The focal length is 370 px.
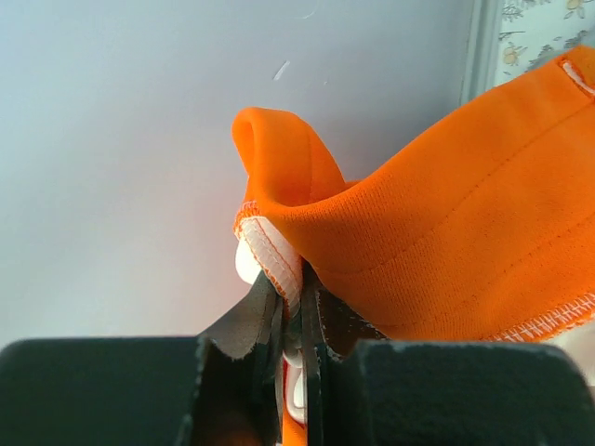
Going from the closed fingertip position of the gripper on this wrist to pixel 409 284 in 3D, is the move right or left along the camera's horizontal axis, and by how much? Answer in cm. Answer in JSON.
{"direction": "right", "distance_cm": 4.7}

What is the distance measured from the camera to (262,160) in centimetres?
15.0

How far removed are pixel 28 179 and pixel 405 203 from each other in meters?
0.19

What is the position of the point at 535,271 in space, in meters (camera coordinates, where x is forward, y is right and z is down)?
(0.161, 0.106, 0.019)

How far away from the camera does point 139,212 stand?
0.705 ft

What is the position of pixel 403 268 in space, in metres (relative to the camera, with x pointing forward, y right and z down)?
(0.149, 0.043, 0.016)

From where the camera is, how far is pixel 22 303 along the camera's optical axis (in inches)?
7.72

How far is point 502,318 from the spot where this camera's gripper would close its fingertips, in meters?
0.09

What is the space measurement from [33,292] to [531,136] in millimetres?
270

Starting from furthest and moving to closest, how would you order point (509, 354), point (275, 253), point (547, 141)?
point (547, 141)
point (275, 253)
point (509, 354)

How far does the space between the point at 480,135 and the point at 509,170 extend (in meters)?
0.02

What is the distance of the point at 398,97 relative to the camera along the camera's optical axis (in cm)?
33.6

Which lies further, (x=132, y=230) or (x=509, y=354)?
(x=132, y=230)

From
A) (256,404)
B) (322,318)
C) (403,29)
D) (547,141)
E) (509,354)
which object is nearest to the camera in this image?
(509,354)

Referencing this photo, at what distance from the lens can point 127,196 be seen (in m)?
0.21

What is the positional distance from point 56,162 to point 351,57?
0.23 meters

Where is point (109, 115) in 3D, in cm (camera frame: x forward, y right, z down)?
(20.2, -10.6, -6.3)

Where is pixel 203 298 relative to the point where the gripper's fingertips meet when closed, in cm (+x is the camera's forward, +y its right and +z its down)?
(9.9, -6.4, 3.0)

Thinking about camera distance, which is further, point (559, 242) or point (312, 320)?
point (559, 242)

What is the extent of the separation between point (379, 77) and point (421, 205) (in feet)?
0.69

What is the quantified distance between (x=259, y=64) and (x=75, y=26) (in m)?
0.11

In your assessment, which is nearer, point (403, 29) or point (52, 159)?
point (52, 159)

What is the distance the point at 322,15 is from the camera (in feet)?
0.89

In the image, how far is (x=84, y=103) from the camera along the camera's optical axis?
0.643ft

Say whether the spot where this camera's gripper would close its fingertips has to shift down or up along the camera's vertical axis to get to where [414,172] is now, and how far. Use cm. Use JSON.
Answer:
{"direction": "up", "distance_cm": 4.1}

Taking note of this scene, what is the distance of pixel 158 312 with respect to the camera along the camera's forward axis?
0.756 ft

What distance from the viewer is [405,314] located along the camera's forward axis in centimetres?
15.0
